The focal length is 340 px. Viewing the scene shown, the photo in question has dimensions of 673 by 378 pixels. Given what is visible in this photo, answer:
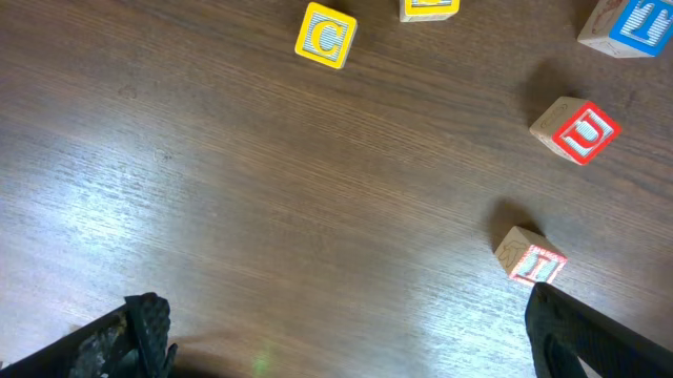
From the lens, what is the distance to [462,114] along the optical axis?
0.784 feet

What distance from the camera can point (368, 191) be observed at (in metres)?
0.264

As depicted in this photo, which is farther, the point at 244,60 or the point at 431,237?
the point at 431,237

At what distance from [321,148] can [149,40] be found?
0.469ft

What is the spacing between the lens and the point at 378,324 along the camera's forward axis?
30.7 centimetres

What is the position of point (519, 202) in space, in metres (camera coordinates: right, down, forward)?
(0.138, 0.009, 0.257)

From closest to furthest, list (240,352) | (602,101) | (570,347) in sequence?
(570,347)
(602,101)
(240,352)

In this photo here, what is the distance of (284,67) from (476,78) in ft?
0.433

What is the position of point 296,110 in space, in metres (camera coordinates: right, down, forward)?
(-0.030, -0.057, 0.248)

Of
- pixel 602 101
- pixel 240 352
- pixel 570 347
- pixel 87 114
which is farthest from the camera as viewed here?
pixel 240 352

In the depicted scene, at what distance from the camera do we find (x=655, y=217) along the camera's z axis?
25.2 centimetres

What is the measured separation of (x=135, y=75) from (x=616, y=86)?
33.5 centimetres

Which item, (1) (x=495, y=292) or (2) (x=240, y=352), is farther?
(2) (x=240, y=352)

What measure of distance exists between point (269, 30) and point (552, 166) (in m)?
0.222

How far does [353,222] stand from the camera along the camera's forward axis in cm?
27.4

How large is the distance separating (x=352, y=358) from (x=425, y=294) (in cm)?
9.8

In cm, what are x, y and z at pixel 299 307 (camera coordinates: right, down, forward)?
(-3.4, 10.6, 30.7)

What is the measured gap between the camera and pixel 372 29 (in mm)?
225

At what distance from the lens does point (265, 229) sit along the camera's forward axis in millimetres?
283

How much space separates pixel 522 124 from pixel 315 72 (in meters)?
0.149

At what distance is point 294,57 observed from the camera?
0.235 metres

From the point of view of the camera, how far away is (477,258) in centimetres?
27.6

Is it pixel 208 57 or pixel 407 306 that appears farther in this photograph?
pixel 407 306
